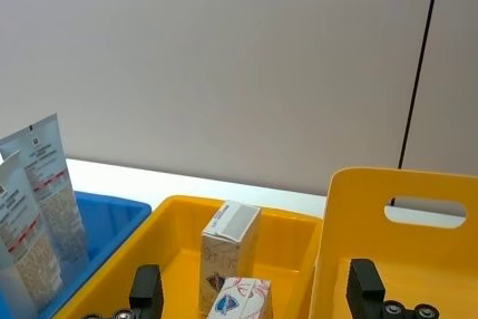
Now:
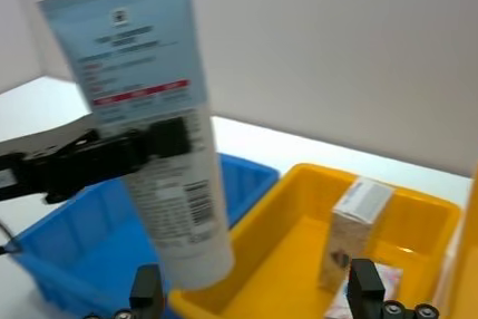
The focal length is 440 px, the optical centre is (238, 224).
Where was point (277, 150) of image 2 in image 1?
[148, 186]
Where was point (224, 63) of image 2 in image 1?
[87, 104]
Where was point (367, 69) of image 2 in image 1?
[226, 103]
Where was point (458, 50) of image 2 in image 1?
[303, 82]
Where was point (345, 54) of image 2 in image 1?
[205, 89]
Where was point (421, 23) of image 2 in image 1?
[268, 59]
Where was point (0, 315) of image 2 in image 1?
out of view
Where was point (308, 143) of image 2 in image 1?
[180, 178]
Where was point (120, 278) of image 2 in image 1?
out of view
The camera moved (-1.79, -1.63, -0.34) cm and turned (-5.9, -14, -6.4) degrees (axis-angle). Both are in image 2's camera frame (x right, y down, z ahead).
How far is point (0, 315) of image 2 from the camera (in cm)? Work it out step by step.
Same point in image 1: out of view, so can't triangulate
Depth by eye ≈ 44.4 cm
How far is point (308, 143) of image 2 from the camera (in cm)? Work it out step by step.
Same point in image 1: (180, 178)
Lens distortion: small
Without the rotation = (180, 178) rotated by (5.9, 14, 6.4) degrees = (296, 131)
Shift in x = 296 − 308 = -12 px
Pixels from centre = 296 − 238 = 58 px
Depth = (focal length × move right − pixels from centre × move ahead) ÷ shift = (440 × (-1.79) − 58 × (-0.34)) ÷ (-12) = (-787.6 − (-19.72)) ÷ (-12) = -767.88 ÷ (-12) = 64.0 cm
